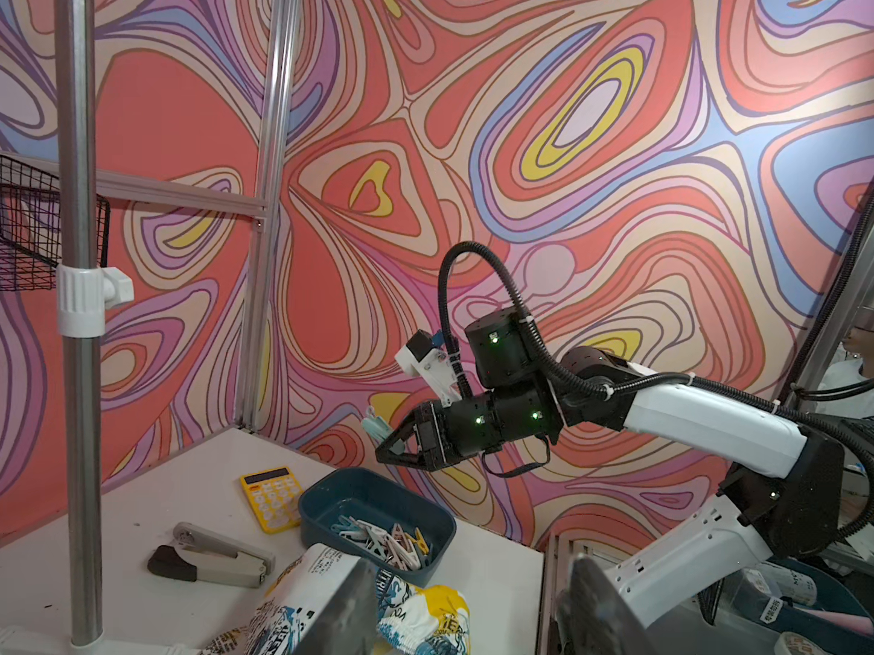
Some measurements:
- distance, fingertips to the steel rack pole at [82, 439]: 41.4cm.
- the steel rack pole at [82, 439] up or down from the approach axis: Down.
